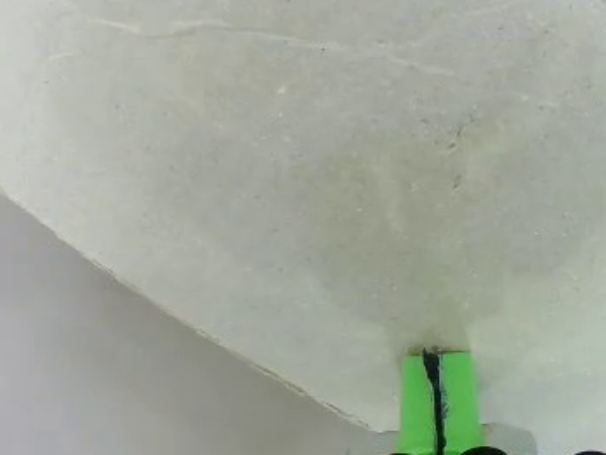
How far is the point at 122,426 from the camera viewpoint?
0.830 ft

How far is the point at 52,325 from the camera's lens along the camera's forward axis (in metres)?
0.234

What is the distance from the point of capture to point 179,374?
0.793 feet

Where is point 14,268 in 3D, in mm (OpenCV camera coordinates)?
(-111, 16, 225)

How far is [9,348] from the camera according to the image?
239 mm

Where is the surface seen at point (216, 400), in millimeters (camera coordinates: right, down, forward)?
(-36, 69, 246)

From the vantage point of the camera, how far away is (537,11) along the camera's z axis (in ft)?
0.312

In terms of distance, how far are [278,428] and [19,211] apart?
133 mm

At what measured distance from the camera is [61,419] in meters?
0.253

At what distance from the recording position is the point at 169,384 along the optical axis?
0.799ft

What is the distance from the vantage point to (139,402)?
248mm

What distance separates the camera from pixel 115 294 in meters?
0.228

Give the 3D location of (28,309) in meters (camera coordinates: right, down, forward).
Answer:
(-0.109, 0.032, 0.232)
